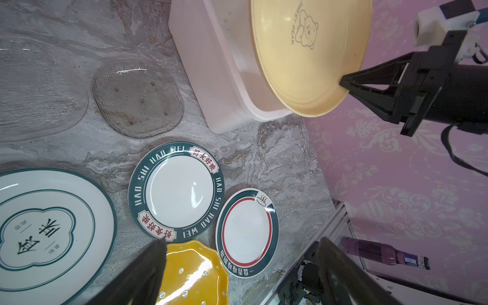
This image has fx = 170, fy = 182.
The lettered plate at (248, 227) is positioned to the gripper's right.
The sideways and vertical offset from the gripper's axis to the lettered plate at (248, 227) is 0.015 m right and 0.259 m down.
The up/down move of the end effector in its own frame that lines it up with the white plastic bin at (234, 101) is 0.029 m up.
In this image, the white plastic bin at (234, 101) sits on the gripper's left.
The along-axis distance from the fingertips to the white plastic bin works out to 0.218 m.
